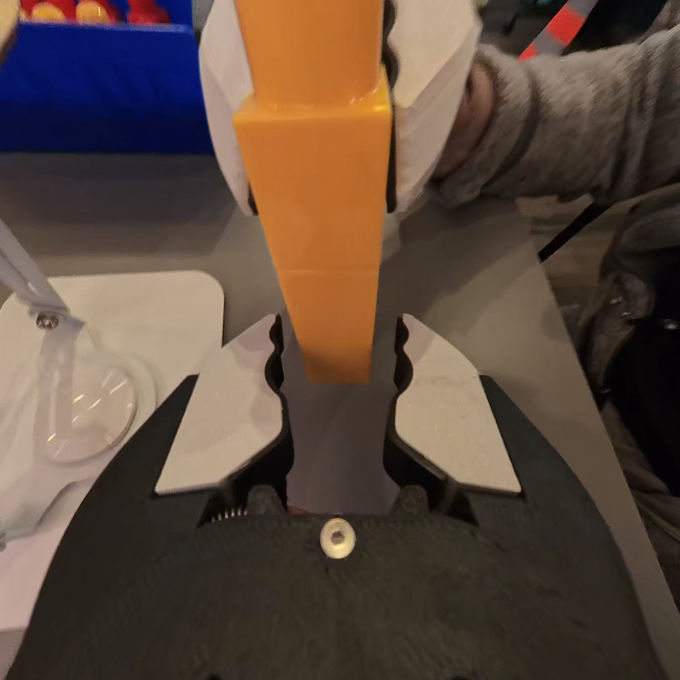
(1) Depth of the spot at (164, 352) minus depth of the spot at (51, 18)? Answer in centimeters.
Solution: -4.8 cm
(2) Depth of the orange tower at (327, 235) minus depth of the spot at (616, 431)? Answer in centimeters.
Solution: -19.1 cm
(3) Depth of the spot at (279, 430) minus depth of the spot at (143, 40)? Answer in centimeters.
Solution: -13.1 cm
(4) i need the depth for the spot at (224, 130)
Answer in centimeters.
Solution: 7.7 cm
